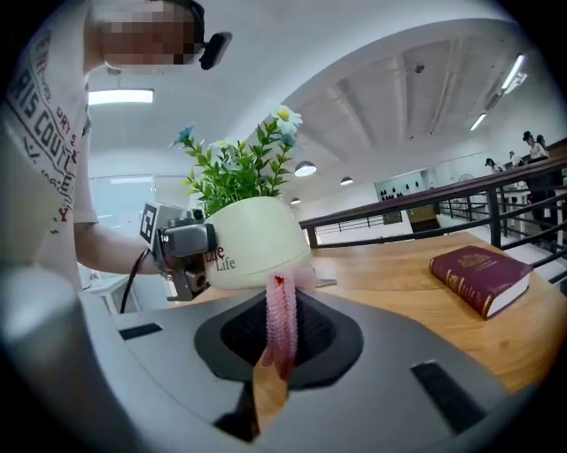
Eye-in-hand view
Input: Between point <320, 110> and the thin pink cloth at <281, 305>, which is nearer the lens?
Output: The thin pink cloth at <281, 305>.
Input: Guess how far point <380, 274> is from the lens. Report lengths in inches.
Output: ~13.8 inches.
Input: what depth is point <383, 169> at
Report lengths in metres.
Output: ~4.935 metres.
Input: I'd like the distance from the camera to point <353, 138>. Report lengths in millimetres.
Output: ~3988 millimetres.
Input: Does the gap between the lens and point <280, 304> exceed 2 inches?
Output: Yes.
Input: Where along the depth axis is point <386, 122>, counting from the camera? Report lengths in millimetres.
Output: ~3127 millimetres.
